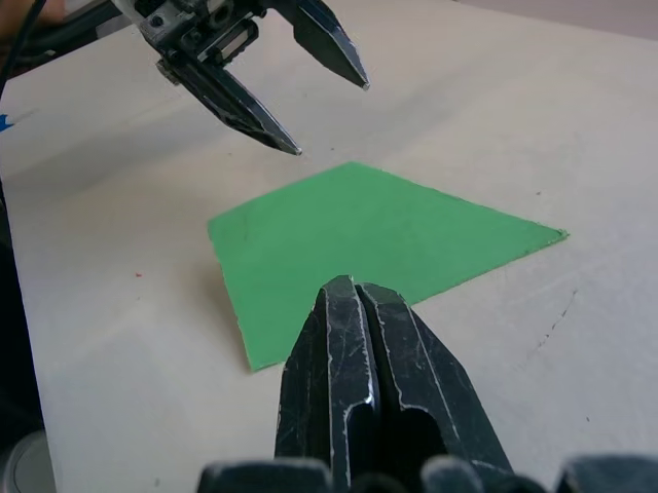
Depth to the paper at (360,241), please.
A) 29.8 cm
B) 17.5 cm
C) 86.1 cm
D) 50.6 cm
B
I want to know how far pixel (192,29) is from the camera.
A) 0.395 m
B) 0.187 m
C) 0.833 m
B
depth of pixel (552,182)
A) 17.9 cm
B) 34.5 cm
A
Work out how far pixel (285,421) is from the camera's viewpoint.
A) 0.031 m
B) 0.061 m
B
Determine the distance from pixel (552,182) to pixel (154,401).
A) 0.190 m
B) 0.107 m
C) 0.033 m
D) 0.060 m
A
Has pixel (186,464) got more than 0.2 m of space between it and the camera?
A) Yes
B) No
B
